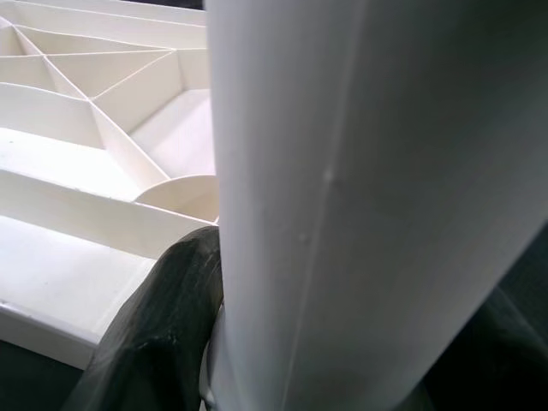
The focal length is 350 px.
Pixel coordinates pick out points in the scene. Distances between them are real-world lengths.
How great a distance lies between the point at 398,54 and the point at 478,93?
1.1 cm

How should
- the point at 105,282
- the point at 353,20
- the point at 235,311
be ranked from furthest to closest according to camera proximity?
the point at 105,282 → the point at 235,311 → the point at 353,20

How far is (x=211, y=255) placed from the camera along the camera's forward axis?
6.9cm

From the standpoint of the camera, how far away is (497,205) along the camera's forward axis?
0.05 m

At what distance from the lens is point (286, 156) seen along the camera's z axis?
46mm

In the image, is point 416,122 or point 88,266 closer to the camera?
point 416,122

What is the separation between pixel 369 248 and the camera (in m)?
0.05

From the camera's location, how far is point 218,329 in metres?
0.07

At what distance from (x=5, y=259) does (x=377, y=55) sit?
0.588 ft

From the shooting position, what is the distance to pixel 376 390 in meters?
0.06

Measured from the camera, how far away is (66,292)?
0.464 feet

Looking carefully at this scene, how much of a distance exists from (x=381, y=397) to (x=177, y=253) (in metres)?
0.04

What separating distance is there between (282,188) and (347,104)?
0.047ft

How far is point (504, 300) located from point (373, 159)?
0.04 m

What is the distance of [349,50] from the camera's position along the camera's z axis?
1.50 inches

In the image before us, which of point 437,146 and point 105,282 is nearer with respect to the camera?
point 437,146

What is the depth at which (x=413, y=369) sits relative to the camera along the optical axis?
58 millimetres

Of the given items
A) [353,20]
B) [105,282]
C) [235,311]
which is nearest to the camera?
[353,20]

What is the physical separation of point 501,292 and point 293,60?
0.06m

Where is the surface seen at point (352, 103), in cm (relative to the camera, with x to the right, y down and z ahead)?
(0.9, -1.1, 4.1)

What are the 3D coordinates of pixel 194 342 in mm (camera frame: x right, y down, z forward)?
(-14, 25, 61)

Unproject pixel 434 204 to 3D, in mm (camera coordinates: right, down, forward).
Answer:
(22, 0, 46)
